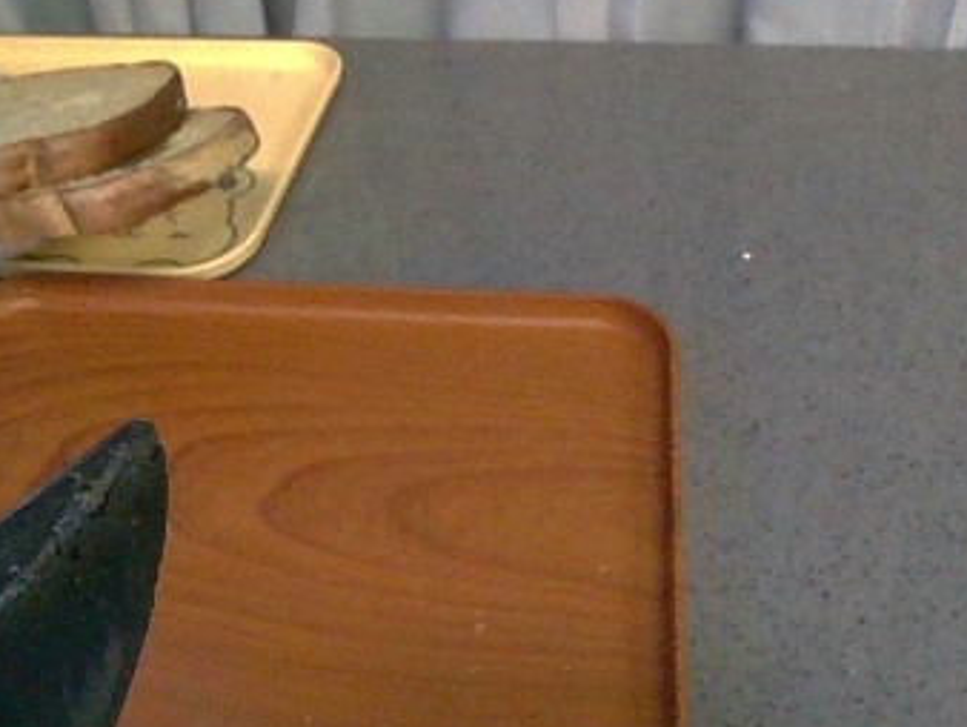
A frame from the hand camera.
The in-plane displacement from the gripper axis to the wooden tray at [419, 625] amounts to 4.8 cm to the left and 22.8 cm down.
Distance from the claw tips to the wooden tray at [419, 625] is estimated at 28.8 cm.
